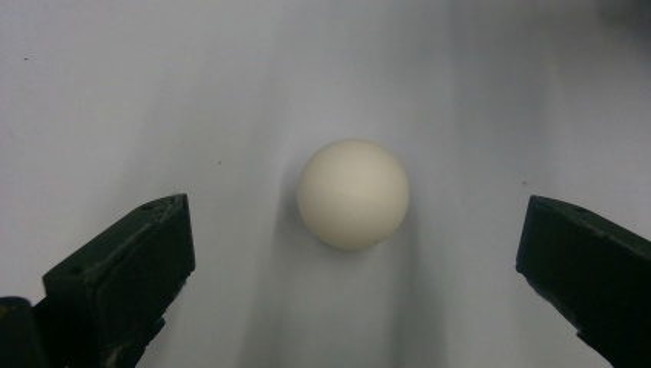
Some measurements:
(1) Let me know the depth of the spot at pixel (562, 39).
A) 0.108 m
B) 0.182 m
Solution: B)
(2) Depth check: is the spot at pixel (267, 290) in front of the spot at pixel (341, 131) from the camera's point of view?
A) No
B) Yes
Solution: B)
(3) camera to the spot at pixel (309, 120) distance pls
A) 0.162 m
B) 0.236 m
C) 0.112 m
D) 0.077 m
Solution: A)
